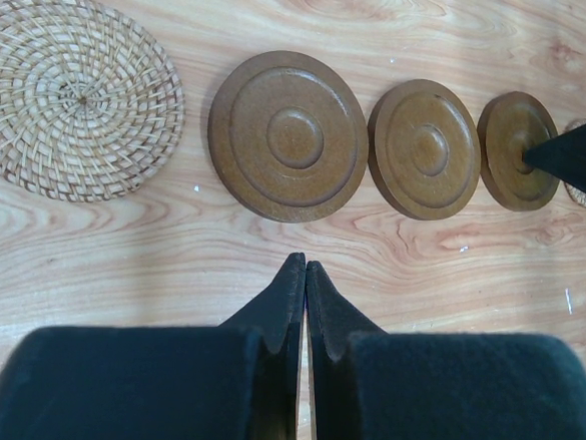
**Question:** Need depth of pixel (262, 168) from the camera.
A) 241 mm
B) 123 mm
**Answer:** A

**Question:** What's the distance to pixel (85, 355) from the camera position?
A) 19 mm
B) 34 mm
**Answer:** B

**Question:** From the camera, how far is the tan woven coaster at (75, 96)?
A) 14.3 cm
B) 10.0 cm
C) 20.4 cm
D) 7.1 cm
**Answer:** C

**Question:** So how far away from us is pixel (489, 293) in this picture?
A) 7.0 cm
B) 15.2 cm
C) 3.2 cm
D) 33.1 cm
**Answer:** D

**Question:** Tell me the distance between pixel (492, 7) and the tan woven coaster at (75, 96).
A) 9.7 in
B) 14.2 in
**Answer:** B

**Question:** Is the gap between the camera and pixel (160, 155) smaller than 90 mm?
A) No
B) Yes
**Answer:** A

